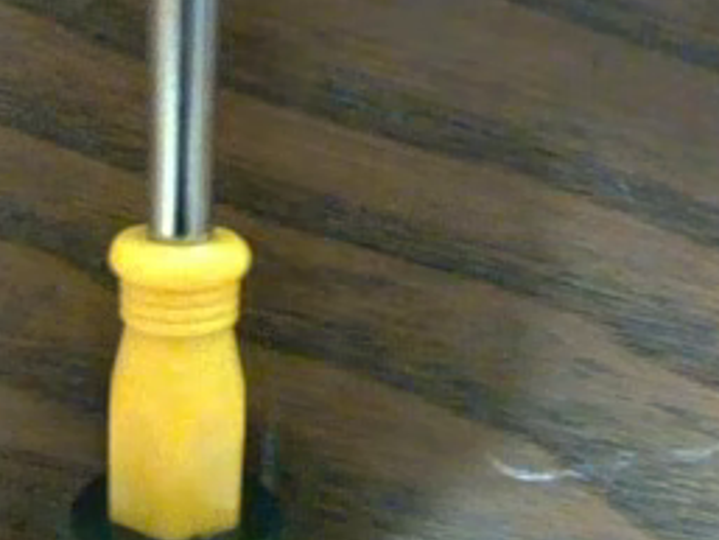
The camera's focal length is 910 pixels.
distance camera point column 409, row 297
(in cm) Maybe 8 cm.
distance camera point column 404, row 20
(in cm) Maybe 8 cm.
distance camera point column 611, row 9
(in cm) Maybe 8 cm.
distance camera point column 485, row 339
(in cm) Maybe 9 cm.
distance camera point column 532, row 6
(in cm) Maybe 8 cm.
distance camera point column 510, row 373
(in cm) Maybe 9 cm.
